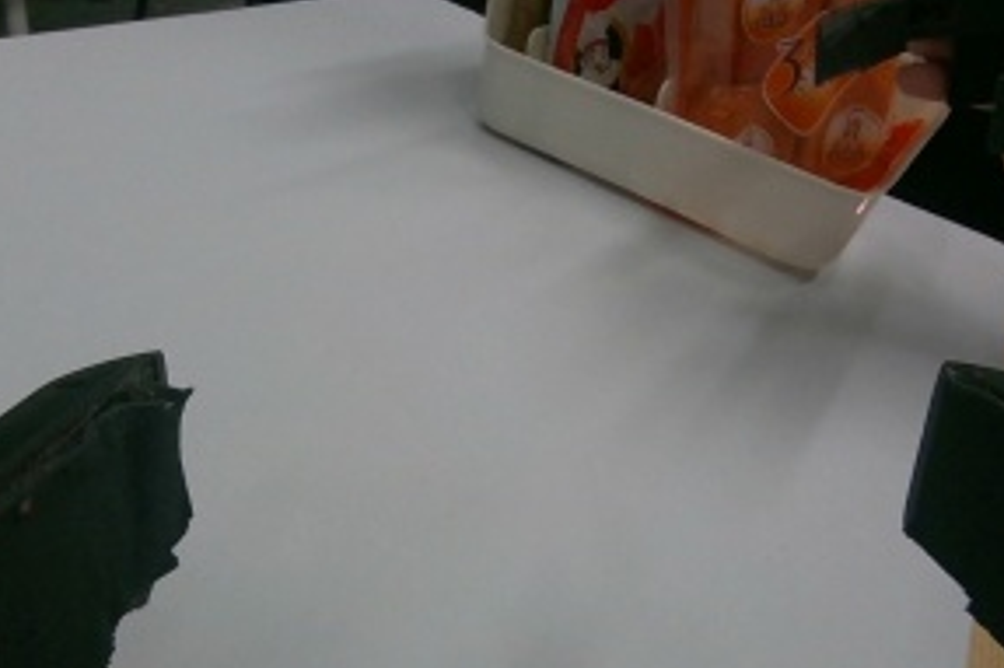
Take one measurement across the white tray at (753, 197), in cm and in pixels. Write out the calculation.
Real span ≈ 21.9 cm
Edge pixels: (488, 24), (829, 261)
Span in the image = √((829 - 488)² + (261 - 24)²) = 415 px
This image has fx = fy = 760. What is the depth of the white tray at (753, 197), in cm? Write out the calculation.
Distance from the camera = focal length × real span / span in the image = 760 × 21.9 / 415 = 40.1 cm
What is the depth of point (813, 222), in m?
0.360
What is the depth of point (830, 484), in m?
0.268
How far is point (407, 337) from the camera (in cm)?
27.7
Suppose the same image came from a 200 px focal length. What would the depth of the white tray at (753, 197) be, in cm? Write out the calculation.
Distance from the camera = focal length × real span / span in the image = 200 × 21.9 / 415 = 10.6 cm
